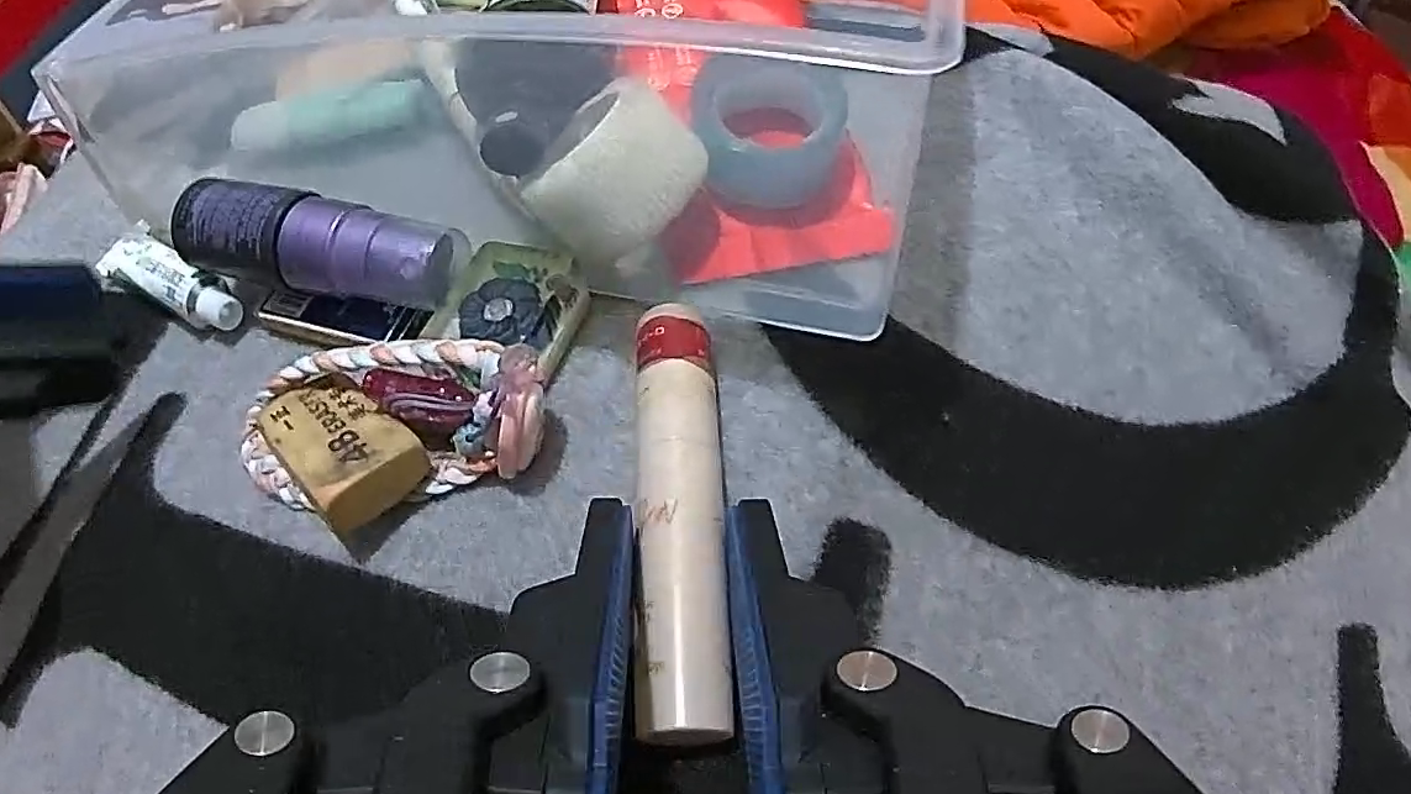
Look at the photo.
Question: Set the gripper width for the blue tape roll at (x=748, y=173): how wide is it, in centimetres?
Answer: Around 2.5 cm.

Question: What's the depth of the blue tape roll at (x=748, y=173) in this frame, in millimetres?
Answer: Around 133 mm.

